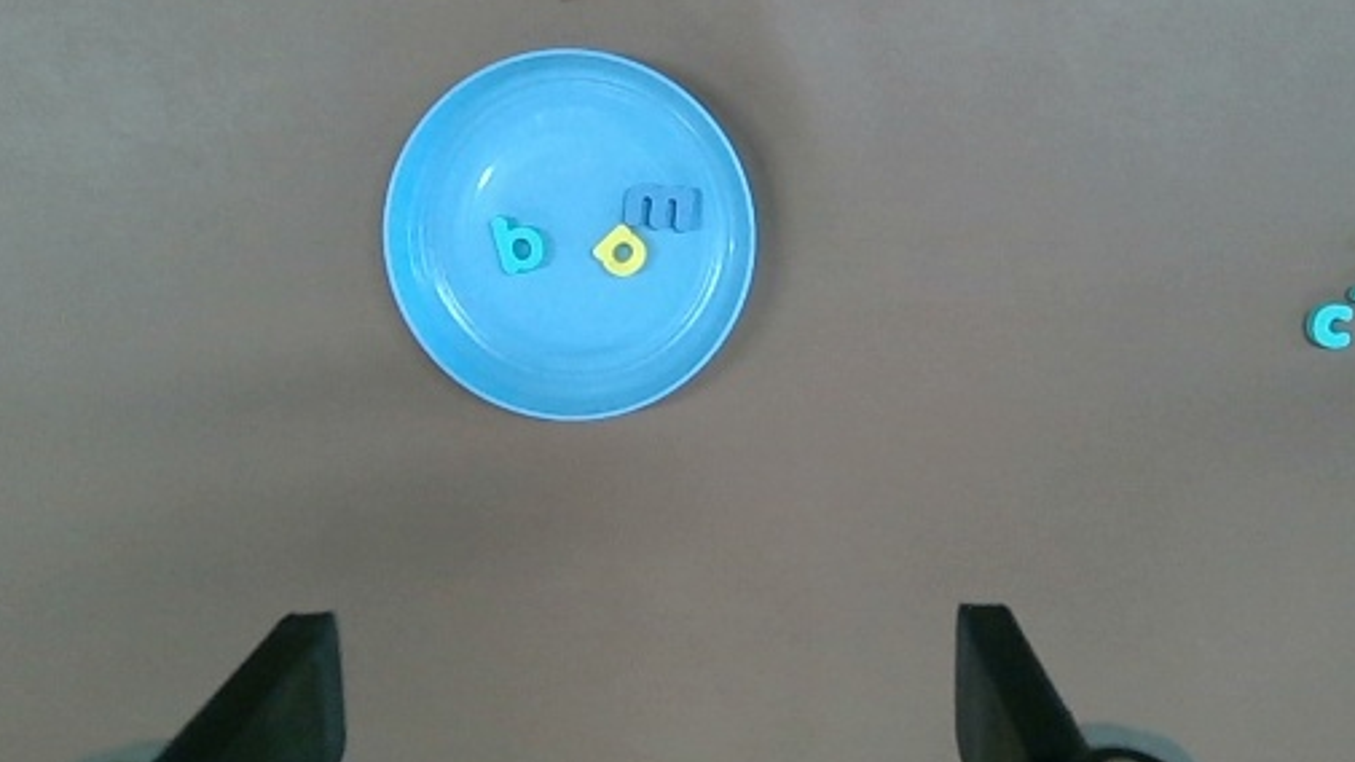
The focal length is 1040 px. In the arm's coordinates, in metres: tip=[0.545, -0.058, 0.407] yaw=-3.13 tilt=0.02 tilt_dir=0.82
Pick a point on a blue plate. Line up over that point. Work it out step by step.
Blue plate: pixel (559, 315)
Going straight down, the gripper lands at: (713, 270)
Error right in the picture ≈ -0.085 m
Error up in the picture ≈ -0.023 m
Picture right, in the arm's axes = (cos(yaw), sin(yaw)) = (cos(-3.13), sin(-3.13)) = (-1.000, -0.012)
Picture up, in the arm's axes = (-sin(yaw), cos(yaw)) = (0.012, -1.000)
Move = error right × picture right + error up × picture up = -0.085 × (-1.000, -0.012) + (-0.023) × (0.012, -1.000) = (0.085, 0.024) m
Goal = tip + move = (0.545, -0.058) + (0.085, 0.024) = (0.630, -0.034) m
Distance to move = √(0.085² + 0.024²) = 0.088 m
Lined up to begin with (within 0.02 m)? 0.088 ≥ 0.02, so no
